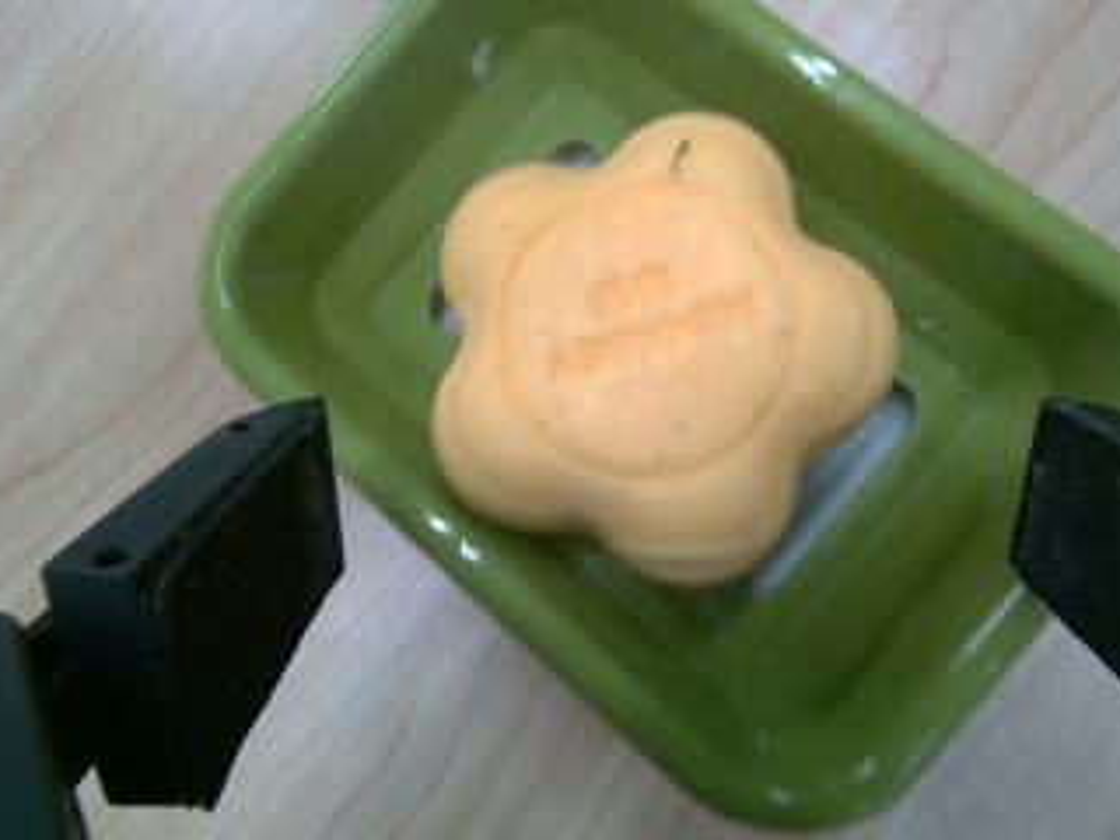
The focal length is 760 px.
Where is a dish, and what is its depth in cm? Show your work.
Position in the image: (1079, 299)
Opposite edges: (362, 49), (1034, 632)
Span in the image = √((1034 - 362)² + (632 - 49)²) = 890 px
Physical span ≈ 11.4 cm
Distance from the camera = focal length · physical span / span in the image = 760 · 11.4 / 890 = 9.7 cm
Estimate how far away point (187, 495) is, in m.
0.065
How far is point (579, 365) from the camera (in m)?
0.098
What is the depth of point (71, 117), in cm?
16.0
